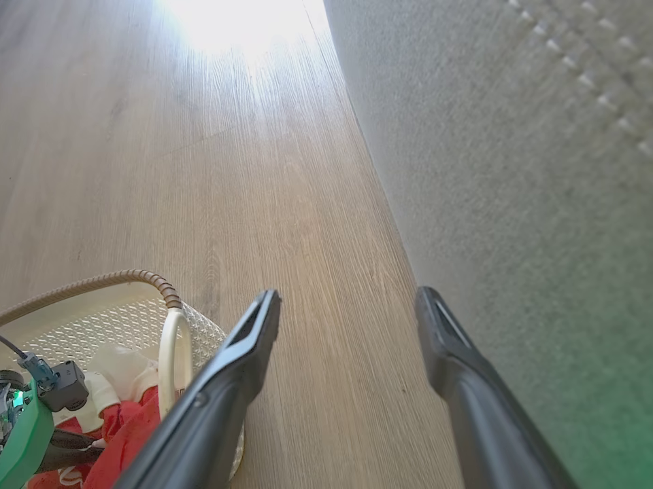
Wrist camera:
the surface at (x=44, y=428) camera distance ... 26.3 centimeters
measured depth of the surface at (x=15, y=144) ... 82.7 centimeters
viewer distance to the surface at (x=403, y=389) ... 35.6 centimeters
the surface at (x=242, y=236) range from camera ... 49.6 centimeters
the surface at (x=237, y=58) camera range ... 71.3 centimeters
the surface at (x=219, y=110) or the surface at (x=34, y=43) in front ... the surface at (x=219, y=110)
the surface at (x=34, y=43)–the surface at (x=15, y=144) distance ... 54.7 centimeters
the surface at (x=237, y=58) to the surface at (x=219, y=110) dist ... 15.4 centimeters
